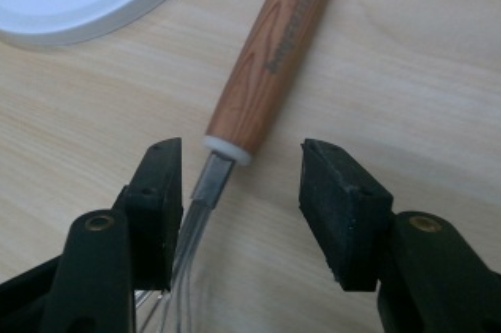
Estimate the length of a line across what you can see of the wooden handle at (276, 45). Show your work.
True size ≈ 2.1 cm
Edge pixels: (251, 34), (299, 56)
Size in pixels = sqrt((299 - 251)^2 + (56 - 34)^2) = 53 px
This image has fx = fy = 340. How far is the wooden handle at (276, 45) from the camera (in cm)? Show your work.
Distance = focal length * true size / size in pixels = 340 * 2.1 / 53 = 13.5 cm
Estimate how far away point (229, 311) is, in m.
0.137
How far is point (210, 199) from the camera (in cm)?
12.9
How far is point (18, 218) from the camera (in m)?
0.177
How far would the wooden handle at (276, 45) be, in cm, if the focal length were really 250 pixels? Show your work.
Distance = focal length * true size / size in pixels = 250 * 2.1 / 53 = 9.9 cm
